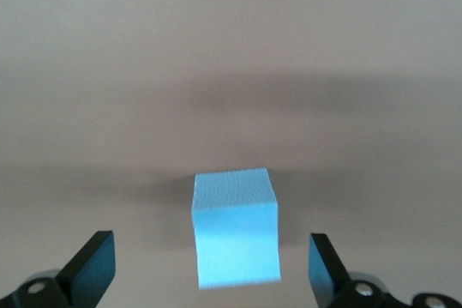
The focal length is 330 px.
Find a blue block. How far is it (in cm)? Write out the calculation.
Pixel: (237, 227)
Edge pixels: (231, 171), (241, 285)
Apparent size = sqrt((241 - 231)^2 + (285 - 171)^2) = 114 px
Actual size: about 8.4 cm
Depth = focal length * actual size / apparent size = 330 * 8.4 / 114 = 24.3 cm
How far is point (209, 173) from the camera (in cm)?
27.6
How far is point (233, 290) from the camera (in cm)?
31.0
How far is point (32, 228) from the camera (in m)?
0.28
